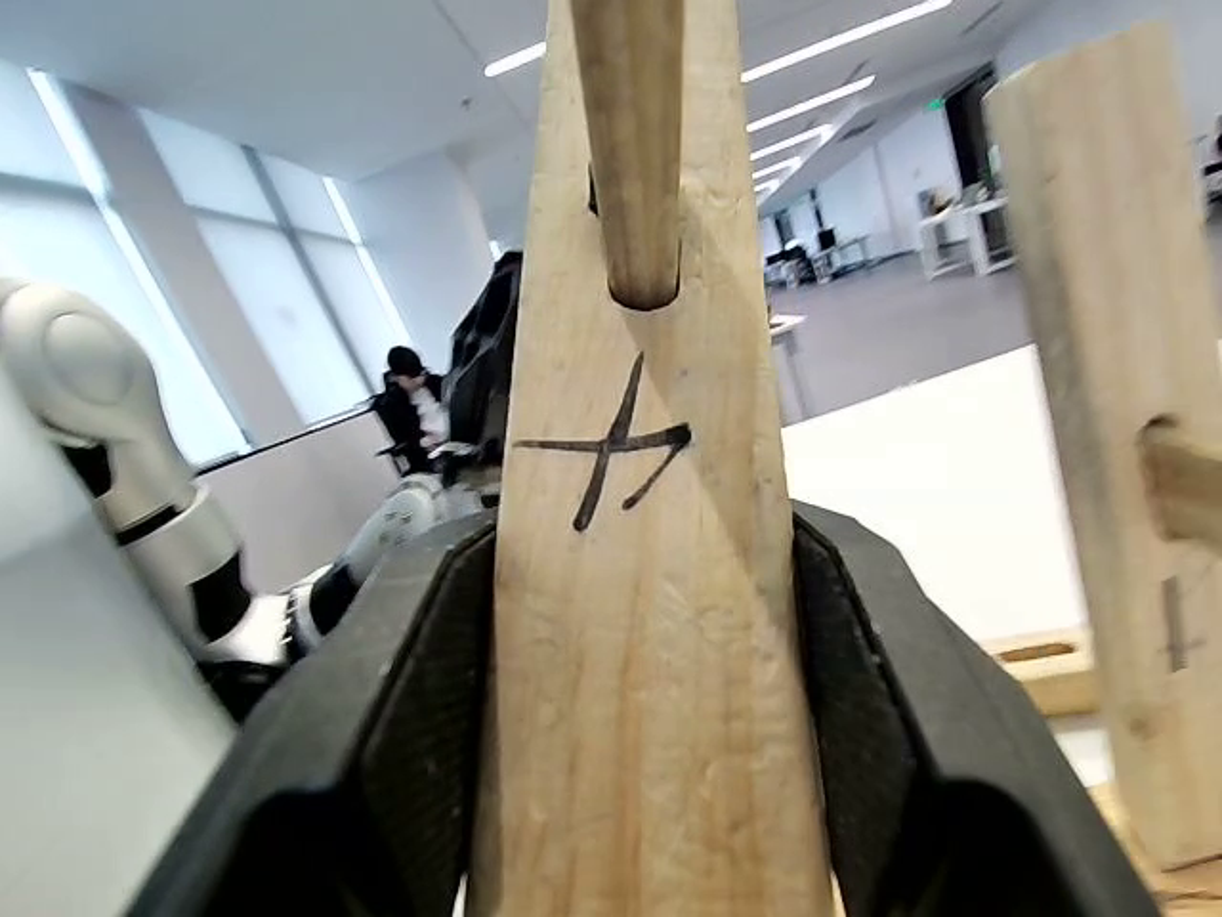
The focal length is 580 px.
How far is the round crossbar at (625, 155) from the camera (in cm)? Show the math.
True size ~ 1.1 cm
Edges: (590, 155), (680, 155)
Size in the image = 680 - 590 = 90 px
Distance from the camera = focal length * true size / size in the image = 580 * 1.1 / 90 = 7.1 cm
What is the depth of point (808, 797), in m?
0.070
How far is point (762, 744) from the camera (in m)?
0.072
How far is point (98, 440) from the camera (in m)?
0.259
